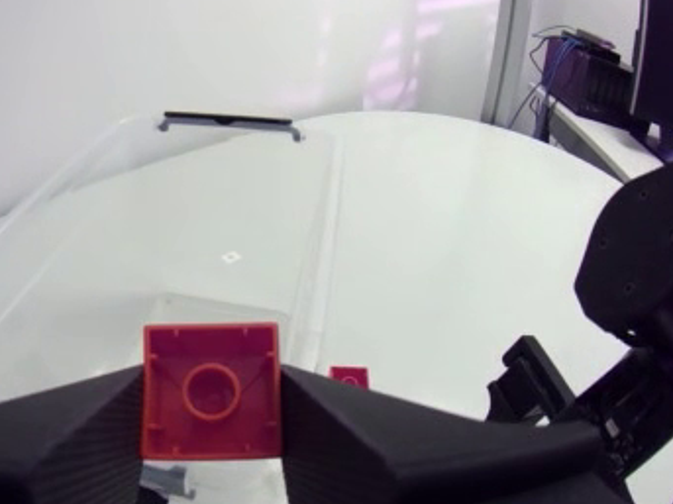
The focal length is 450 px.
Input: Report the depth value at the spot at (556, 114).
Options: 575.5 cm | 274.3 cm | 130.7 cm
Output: 130.7 cm
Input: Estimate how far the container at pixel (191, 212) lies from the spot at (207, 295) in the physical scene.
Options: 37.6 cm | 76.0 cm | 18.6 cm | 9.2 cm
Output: 9.2 cm
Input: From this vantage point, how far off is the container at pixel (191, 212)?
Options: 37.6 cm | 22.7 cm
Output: 37.6 cm
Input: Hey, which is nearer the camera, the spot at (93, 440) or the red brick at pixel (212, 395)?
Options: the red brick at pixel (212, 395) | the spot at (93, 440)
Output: the spot at (93, 440)
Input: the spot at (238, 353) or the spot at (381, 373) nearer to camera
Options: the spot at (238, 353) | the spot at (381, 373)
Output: the spot at (238, 353)
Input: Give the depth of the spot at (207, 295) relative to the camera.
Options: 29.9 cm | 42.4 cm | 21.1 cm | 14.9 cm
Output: 42.4 cm
